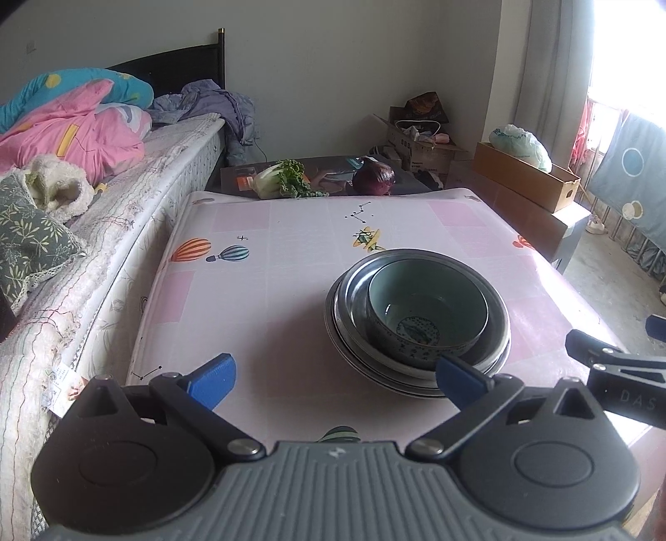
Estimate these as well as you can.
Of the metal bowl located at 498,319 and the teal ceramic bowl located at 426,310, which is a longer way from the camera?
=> teal ceramic bowl
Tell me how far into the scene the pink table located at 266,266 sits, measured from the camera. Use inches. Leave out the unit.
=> 16.5
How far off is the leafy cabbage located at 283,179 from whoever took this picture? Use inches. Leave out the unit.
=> 25.4
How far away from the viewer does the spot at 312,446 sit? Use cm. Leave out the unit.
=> 6.0
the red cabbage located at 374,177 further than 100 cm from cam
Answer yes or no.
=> no
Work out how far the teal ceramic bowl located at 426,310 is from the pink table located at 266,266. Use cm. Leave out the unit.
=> 22.1
